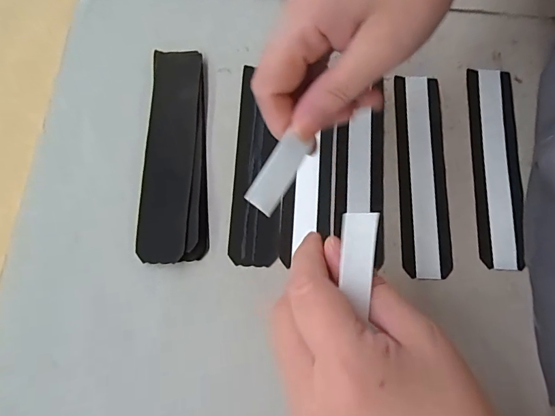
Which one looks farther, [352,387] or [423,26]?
[423,26]

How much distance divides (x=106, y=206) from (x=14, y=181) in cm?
6.6

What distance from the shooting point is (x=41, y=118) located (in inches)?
11.01

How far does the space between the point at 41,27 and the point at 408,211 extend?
29.2cm

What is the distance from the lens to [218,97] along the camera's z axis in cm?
28.5

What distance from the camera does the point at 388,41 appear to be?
179 mm

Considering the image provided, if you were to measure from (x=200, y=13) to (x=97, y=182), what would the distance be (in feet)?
0.47

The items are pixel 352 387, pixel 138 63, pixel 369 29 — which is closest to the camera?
pixel 352 387

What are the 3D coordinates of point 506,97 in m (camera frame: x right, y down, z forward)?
(0.164, -0.079, 0.291)

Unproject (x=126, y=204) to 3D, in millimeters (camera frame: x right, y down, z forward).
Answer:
(-97, -2, 263)

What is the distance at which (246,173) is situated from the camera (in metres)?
0.27

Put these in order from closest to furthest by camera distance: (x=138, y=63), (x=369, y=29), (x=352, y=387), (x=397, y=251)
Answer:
(x=352, y=387), (x=369, y=29), (x=397, y=251), (x=138, y=63)

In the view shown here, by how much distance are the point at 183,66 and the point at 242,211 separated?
11.4cm

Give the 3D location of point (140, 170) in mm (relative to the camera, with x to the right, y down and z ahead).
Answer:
(-89, -24, 265)

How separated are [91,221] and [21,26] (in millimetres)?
157

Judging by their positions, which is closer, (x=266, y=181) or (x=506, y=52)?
(x=266, y=181)

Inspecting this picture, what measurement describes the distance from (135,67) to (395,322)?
0.24 metres

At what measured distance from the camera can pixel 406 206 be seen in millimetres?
265

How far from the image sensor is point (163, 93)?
280 millimetres

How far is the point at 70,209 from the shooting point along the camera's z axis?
26.1cm

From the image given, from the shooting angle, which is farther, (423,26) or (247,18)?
(247,18)

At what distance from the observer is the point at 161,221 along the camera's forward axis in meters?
0.26

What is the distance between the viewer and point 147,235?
0.26 m
